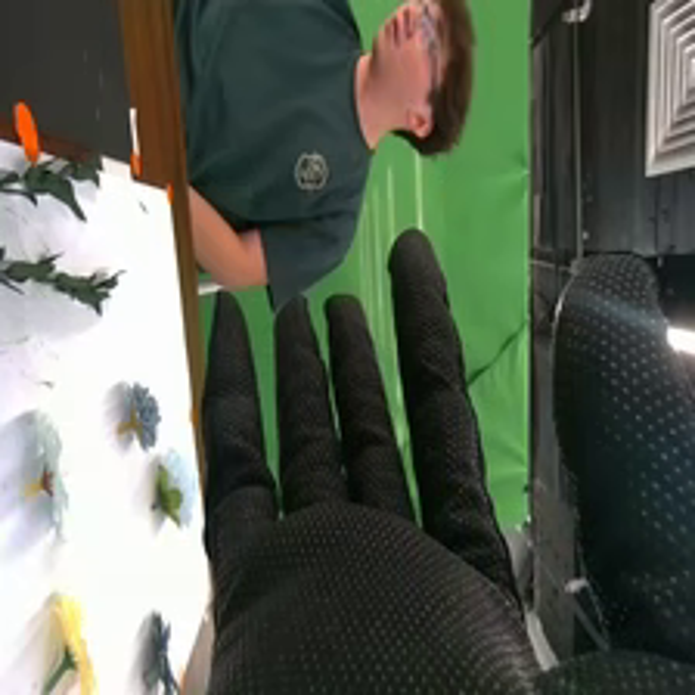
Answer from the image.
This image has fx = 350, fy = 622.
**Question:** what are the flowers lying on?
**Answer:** the flowers are lying on a white surface.

**Question:** Say how much deeper the pale blue flower at pixel <175, 485> sits than the yellow flower at pixel <72, 640>.
**Answer:** Just about 0.12m.

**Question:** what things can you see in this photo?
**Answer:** there's a person in a dark t-shirt, a black gloved hand, some artificial-looking flowers, leafy stems, a white surface and a backdrop.

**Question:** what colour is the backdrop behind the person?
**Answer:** bright green

**Question:** At what distance from the camera does pixel <553, 532> appear?
**Answer:** Maybe 2.88m.

